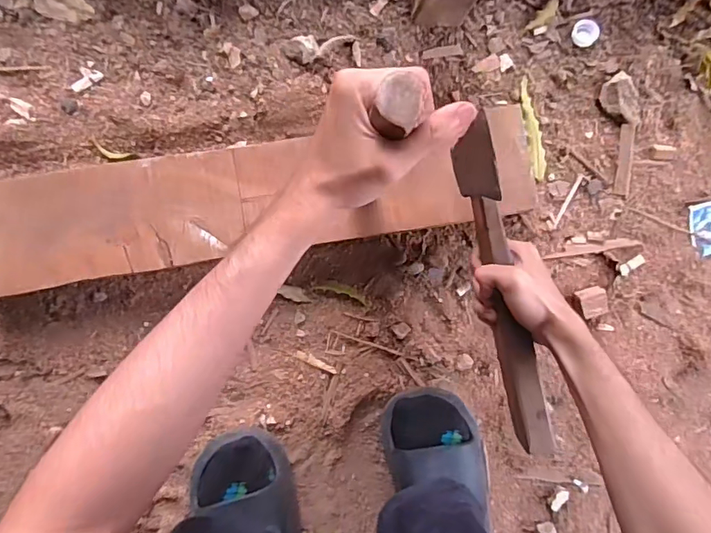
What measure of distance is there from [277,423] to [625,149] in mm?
537

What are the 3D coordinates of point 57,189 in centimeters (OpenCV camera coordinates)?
(-29.7, -7.7, 50.0)

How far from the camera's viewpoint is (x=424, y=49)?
0.577m

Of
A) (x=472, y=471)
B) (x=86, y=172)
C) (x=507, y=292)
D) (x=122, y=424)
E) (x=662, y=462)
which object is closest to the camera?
(x=122, y=424)

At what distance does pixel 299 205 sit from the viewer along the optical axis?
0.333m

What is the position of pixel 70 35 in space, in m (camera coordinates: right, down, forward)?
(-0.323, -0.263, 0.570)

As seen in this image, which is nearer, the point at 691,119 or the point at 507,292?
the point at 507,292

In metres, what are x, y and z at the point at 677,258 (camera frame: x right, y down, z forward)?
(0.409, -0.010, 0.614)

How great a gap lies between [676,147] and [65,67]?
28.92 inches

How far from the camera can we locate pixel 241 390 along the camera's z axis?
0.573 metres

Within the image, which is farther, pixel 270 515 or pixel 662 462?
pixel 270 515

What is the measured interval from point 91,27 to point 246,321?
0.455 m

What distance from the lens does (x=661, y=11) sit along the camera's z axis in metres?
0.606

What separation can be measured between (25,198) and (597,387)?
0.559m

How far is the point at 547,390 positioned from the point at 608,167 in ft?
0.945

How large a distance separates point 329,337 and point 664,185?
0.457 metres

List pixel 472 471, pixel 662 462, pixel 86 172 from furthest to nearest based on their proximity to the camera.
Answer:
1. pixel 472 471
2. pixel 86 172
3. pixel 662 462

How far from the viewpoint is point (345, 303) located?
58.5 centimetres

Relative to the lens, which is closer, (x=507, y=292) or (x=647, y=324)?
(x=507, y=292)

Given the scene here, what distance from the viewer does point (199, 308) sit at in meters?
0.320

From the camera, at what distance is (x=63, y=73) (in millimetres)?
566

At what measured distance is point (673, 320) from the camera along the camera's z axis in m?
0.619

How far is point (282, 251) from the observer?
336 millimetres
